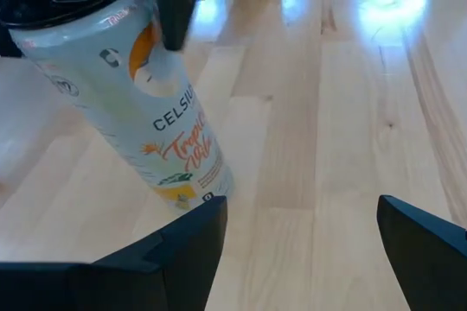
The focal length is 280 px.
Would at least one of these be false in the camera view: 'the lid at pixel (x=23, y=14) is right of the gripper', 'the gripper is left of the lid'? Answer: Yes
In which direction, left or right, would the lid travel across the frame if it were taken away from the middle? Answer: Left
